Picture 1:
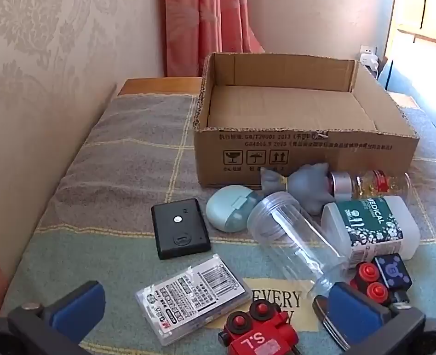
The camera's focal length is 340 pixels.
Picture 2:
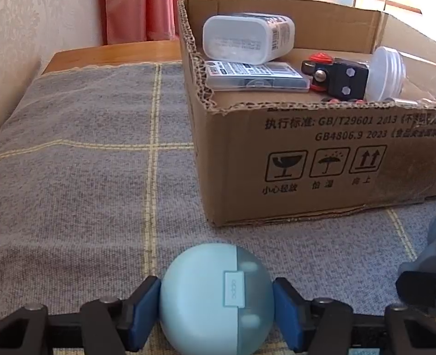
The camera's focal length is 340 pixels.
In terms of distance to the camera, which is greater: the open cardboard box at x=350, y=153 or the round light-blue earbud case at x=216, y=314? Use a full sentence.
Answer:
Given the open cardboard box at x=350, y=153 and the round light-blue earbud case at x=216, y=314, the farther one from the lens is the open cardboard box.
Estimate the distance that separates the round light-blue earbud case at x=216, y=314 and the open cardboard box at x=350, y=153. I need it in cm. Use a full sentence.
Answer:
The segment joining the round light-blue earbud case at x=216, y=314 and the open cardboard box at x=350, y=153 has a length of 10.4cm.
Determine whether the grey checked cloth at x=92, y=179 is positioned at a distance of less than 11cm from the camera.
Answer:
Nope.
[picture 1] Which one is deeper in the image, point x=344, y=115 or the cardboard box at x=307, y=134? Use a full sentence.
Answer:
Given the cardboard box at x=307, y=134 and point x=344, y=115, the farther one from the lens is point x=344, y=115.
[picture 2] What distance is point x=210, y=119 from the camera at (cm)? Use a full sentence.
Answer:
The estimated depth of point x=210, y=119 from the camera is 14.1cm.
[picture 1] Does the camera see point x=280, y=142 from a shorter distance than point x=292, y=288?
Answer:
Nope.
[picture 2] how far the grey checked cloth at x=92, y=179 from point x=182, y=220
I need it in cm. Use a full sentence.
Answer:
The Euclidean distance from the grey checked cloth at x=92, y=179 to point x=182, y=220 measures 6.8cm.
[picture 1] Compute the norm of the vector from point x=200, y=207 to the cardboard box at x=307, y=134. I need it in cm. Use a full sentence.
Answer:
A string stretched from point x=200, y=207 to the cardboard box at x=307, y=134 would measure 13.6cm.
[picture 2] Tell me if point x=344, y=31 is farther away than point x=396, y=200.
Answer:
Yep.
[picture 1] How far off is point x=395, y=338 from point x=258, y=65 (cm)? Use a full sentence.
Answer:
As the crow flies, point x=258, y=65 to point x=395, y=338 is 52.2cm.
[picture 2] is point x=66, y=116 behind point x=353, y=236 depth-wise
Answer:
Yep.
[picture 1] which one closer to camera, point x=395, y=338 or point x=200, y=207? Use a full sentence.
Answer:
The nearer to the camera, of point x=395, y=338 and point x=200, y=207, is point x=395, y=338.
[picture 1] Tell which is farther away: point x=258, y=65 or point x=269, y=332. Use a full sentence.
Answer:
Of point x=258, y=65 and point x=269, y=332, the one with the larger depth is point x=258, y=65.
